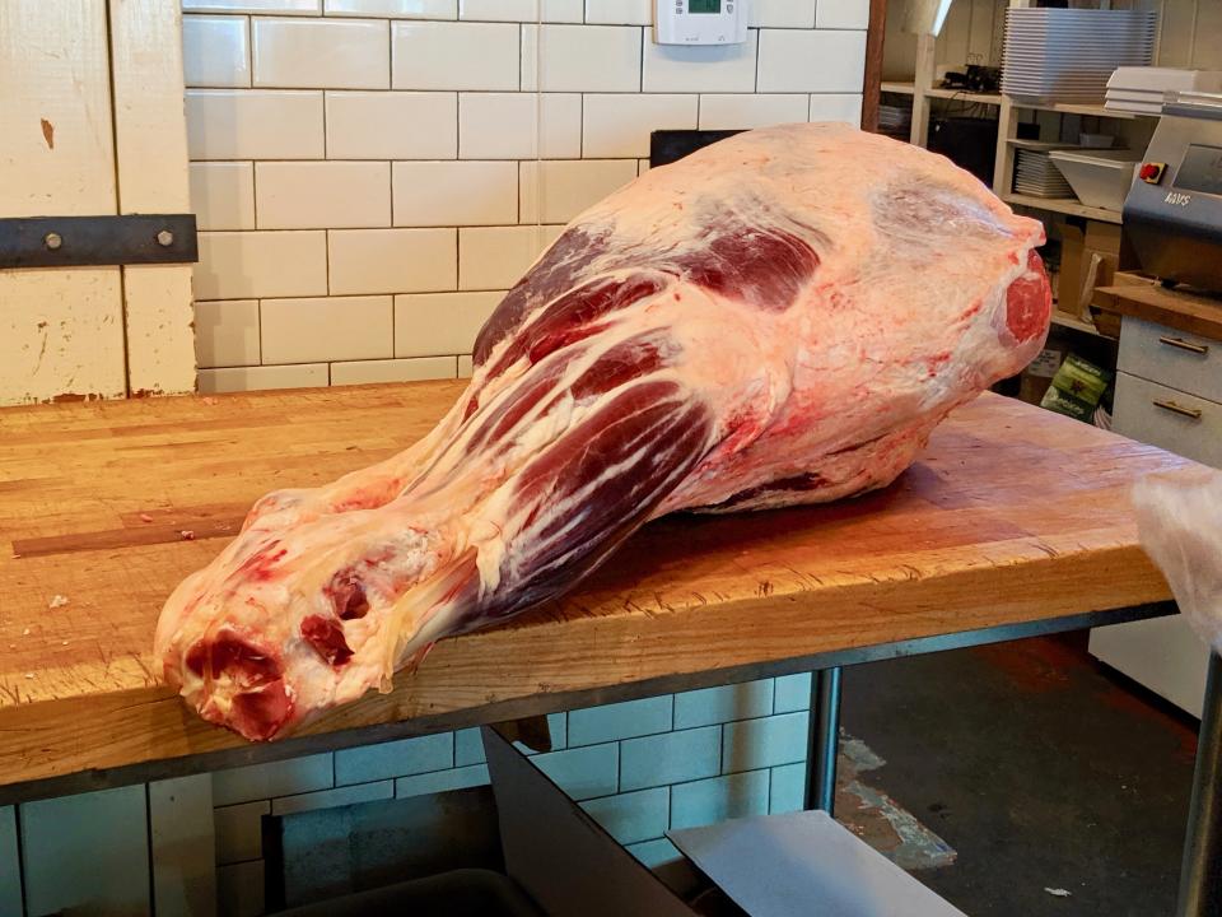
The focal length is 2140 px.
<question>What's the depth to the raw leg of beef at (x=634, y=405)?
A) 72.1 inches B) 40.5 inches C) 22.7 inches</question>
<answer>A)</answer>
